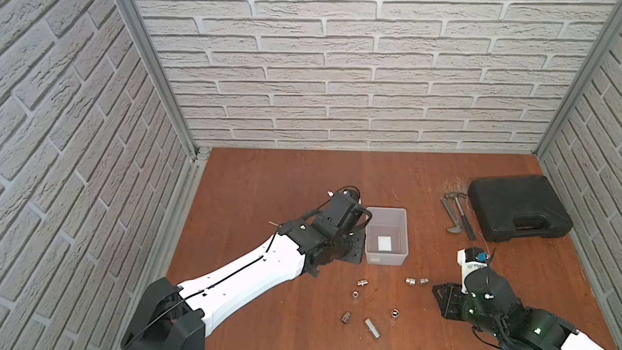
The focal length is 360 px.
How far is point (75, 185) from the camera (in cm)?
73.1
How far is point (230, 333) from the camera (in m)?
0.865
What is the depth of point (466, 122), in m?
1.184
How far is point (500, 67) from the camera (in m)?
1.026
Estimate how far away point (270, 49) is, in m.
0.989
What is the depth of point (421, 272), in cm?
95.8
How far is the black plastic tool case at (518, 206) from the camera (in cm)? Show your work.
Endpoints: (475, 210), (562, 203)
True size ≈ 24.8 cm
Size in the image = sqrt((562 - 475)^2 + (210 - 203)^2) = 87 px
Depth = focal length * true size / size in the image = 360 * 24.8 / 87 = 102.6 cm
